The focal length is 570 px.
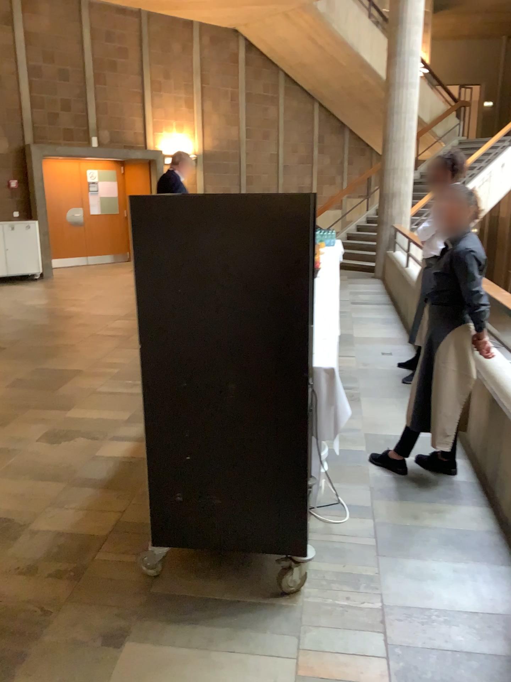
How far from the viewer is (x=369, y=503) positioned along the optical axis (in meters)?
2.86

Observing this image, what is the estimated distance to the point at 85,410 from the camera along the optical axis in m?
4.06

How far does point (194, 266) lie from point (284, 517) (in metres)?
1.01

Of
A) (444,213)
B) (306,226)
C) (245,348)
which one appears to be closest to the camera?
(306,226)

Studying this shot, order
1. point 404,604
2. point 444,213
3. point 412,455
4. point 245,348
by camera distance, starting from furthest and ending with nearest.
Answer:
1. point 412,455
2. point 444,213
3. point 404,604
4. point 245,348

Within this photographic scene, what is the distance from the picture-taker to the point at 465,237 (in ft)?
9.13

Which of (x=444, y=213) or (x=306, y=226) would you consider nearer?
(x=306, y=226)

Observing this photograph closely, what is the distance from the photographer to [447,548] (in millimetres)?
2504

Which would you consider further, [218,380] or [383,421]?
[383,421]

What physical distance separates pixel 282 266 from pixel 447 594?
1439 millimetres

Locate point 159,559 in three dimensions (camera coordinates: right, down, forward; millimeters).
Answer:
(-400, 909, 2346)

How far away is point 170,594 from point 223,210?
4.86ft

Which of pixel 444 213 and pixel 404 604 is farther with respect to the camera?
pixel 444 213

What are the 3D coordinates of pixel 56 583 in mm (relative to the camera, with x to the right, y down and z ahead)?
(-811, 987, 2297)

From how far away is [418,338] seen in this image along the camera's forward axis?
2982 mm

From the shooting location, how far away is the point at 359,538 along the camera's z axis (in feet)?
8.44

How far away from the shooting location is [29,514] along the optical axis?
2.78m

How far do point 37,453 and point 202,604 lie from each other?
1.71 m

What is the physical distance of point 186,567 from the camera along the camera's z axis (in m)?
2.38

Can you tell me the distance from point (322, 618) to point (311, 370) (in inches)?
36.0

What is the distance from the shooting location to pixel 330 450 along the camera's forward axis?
3309 mm

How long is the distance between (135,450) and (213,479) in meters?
1.42

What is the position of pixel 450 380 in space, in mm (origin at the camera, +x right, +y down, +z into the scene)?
(987, 214, 2904)
